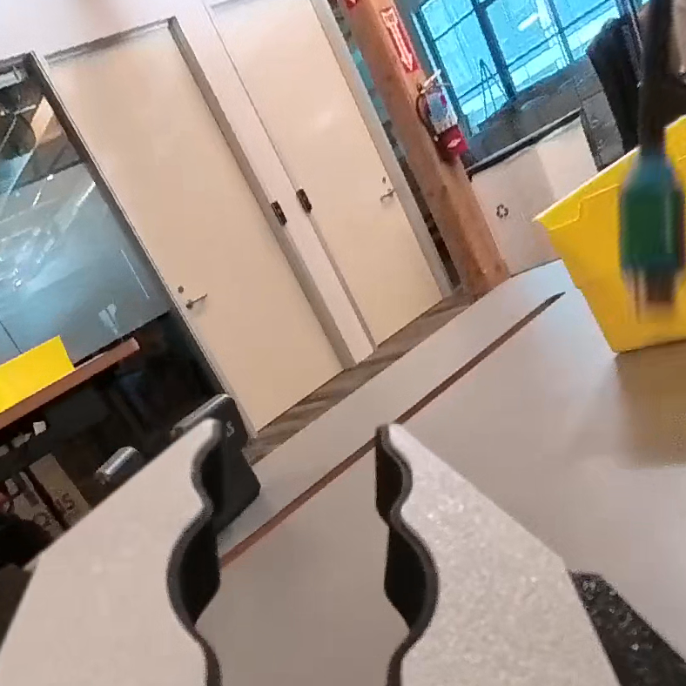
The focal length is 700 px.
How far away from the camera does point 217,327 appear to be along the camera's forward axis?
450.5cm

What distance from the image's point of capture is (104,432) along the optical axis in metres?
3.995

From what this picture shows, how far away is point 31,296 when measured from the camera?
12.723ft

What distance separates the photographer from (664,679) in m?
0.074

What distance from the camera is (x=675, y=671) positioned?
0.248 feet

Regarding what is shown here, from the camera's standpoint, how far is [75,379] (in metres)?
1.636

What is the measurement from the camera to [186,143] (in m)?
4.661
